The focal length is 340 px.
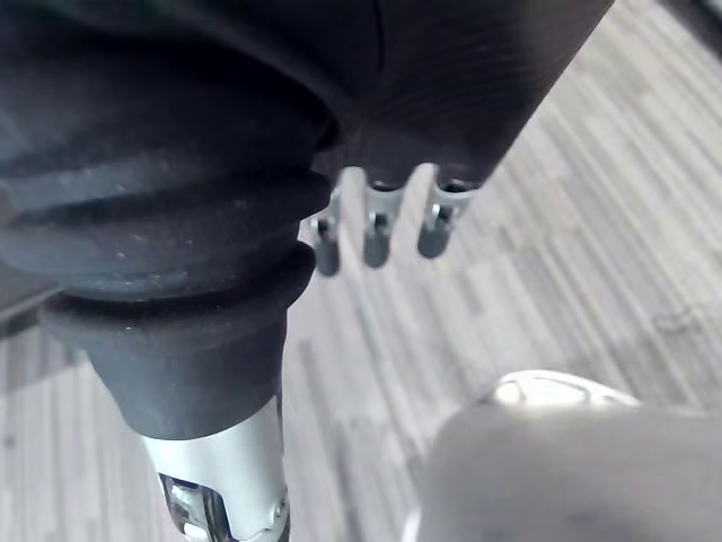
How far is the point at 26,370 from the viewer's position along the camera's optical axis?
819 millimetres

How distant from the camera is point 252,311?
0.060 m

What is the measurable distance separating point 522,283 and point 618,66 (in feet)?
1.697

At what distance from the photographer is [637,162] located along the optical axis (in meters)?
0.632

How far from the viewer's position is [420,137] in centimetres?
8.5

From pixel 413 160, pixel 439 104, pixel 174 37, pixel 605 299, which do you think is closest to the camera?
pixel 174 37

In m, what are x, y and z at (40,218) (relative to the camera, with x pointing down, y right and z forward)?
(-0.009, -0.041, 0.046)

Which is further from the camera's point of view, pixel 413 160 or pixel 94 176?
pixel 413 160

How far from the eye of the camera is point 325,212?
147mm

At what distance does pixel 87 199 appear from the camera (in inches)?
1.76

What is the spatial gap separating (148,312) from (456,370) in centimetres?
59.7

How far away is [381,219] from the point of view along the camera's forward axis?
15.7 centimetres

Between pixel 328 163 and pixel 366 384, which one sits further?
pixel 366 384

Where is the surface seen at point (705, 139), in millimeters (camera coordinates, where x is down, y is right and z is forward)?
(-267, 650, 616)

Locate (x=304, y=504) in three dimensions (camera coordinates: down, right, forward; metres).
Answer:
(0.375, -0.081, 0.588)

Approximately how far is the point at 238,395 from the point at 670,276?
0.741m

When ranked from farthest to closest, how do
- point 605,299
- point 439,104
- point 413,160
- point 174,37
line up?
point 605,299
point 413,160
point 439,104
point 174,37

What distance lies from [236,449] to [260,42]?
7.4 centimetres

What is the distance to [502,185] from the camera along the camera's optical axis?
675 millimetres

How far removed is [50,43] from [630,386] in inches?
27.66

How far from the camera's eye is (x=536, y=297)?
1.967 ft

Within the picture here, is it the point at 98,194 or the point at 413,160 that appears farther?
the point at 413,160

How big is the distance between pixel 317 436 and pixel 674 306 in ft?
2.066
